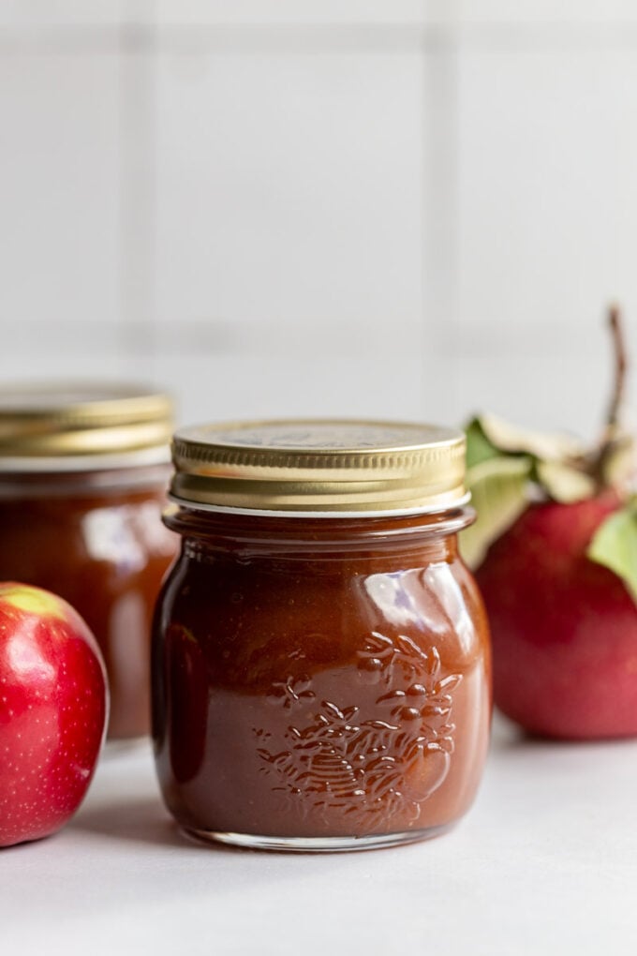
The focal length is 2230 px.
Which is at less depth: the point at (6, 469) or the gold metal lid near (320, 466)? the gold metal lid near (320, 466)
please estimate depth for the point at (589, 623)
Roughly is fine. 628 millimeters
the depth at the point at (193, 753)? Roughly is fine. 546 millimeters
